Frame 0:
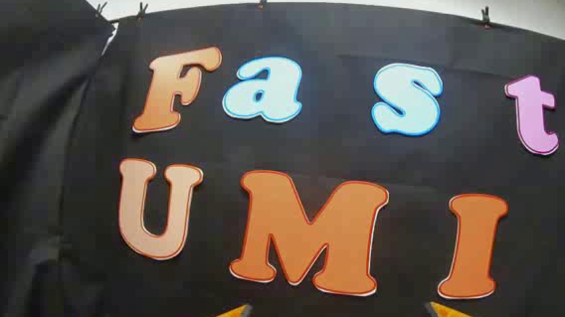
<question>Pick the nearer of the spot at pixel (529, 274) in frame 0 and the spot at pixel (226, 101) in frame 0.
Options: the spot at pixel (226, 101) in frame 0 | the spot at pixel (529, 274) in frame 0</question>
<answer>the spot at pixel (529, 274) in frame 0</answer>
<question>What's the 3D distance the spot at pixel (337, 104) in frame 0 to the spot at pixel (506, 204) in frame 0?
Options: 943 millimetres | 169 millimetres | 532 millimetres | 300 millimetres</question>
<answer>532 millimetres</answer>
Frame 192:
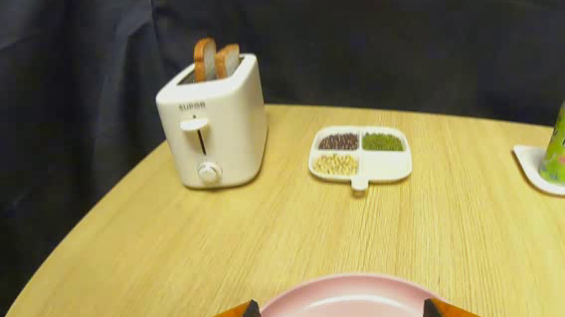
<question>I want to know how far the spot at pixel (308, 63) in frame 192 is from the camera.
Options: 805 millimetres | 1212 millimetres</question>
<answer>805 millimetres</answer>
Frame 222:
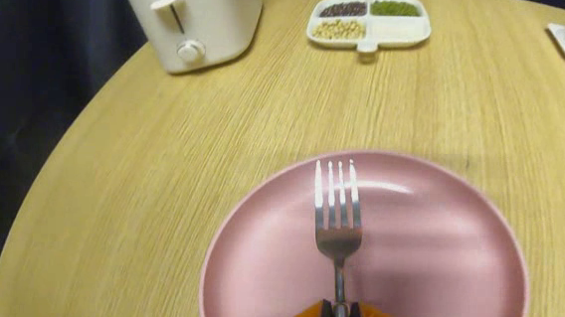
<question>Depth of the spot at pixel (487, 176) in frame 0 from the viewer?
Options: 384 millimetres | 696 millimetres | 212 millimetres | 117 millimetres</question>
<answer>696 millimetres</answer>
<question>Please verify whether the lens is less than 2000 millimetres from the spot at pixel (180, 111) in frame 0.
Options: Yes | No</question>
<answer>Yes</answer>
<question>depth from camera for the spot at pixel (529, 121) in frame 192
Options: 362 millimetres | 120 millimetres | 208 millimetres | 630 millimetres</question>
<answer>630 millimetres</answer>
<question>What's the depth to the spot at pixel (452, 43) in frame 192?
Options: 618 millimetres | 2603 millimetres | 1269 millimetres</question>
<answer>618 millimetres</answer>
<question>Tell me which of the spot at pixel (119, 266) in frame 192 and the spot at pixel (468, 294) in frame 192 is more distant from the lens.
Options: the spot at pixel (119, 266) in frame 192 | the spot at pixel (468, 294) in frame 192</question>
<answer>the spot at pixel (119, 266) in frame 192</answer>
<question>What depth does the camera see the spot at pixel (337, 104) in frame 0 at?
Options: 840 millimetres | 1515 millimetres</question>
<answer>840 millimetres</answer>
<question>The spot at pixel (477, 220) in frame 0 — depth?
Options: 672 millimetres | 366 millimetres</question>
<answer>672 millimetres</answer>
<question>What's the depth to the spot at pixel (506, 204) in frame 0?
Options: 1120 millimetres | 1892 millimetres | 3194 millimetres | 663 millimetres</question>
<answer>663 millimetres</answer>
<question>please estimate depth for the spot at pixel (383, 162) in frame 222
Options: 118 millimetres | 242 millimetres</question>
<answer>242 millimetres</answer>
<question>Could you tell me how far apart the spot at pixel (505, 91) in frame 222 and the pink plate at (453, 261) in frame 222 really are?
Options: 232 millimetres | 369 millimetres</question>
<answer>232 millimetres</answer>
